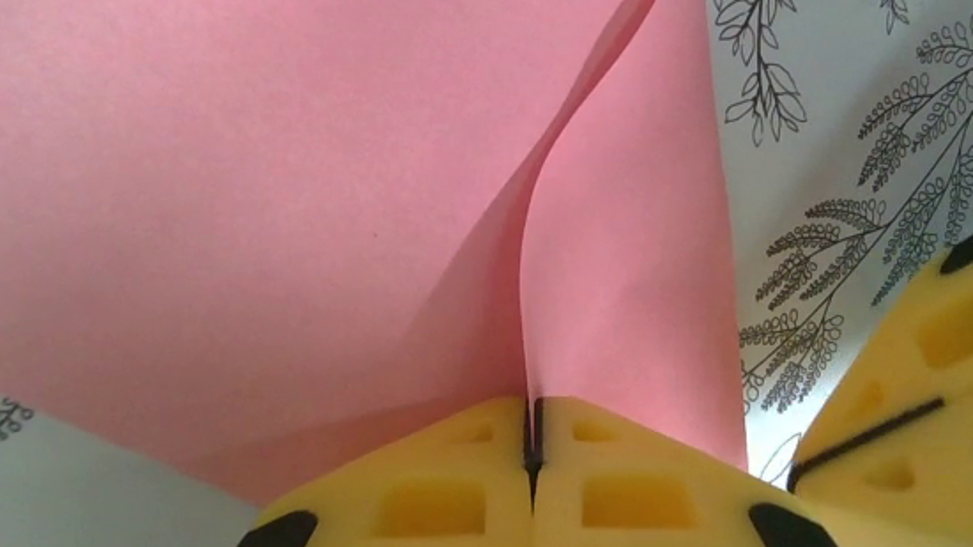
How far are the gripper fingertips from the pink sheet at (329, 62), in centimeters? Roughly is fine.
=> Approx. 6 centimeters.
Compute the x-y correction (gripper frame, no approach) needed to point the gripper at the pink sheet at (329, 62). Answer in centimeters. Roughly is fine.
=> Left 2 centimeters; up 5 centimeters.
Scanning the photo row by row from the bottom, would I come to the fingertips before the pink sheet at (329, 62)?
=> Yes.
